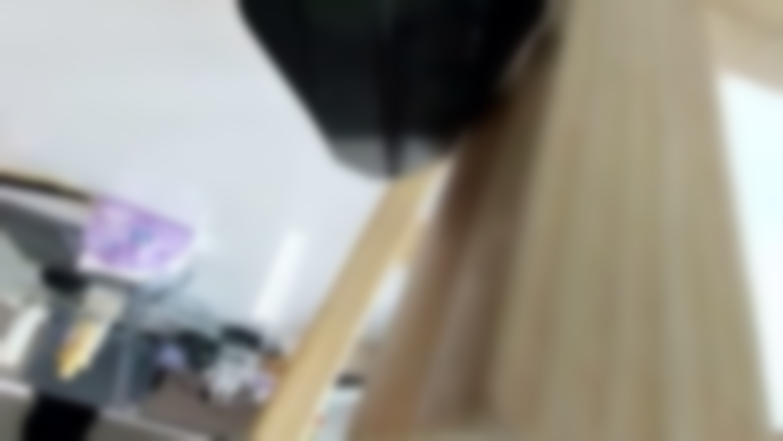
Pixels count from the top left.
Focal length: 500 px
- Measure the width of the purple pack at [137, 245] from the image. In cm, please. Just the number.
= 9.0
